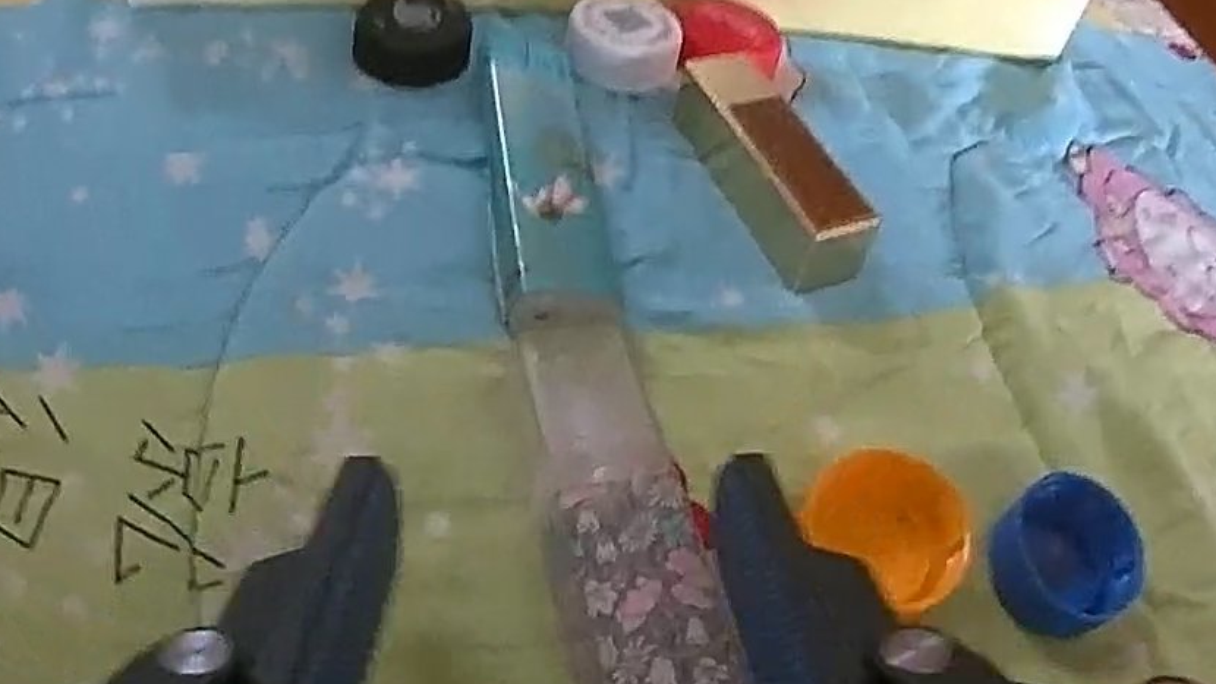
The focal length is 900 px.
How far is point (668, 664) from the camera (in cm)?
11.2
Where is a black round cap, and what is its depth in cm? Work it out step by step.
Position in the image: (409, 38)
Endpoints: (353, 35), (472, 35)
Size in pixels = 472 − 353 = 119 px
True size ≈ 2.9 cm
Distance from the camera = focal length × true size ÷ size in pixels = 900 × 2.9 ÷ 119 = 21.9 cm
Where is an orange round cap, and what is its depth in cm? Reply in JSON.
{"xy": [881, 507], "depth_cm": 14.5}
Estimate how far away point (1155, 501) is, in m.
0.158
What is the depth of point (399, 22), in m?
0.214
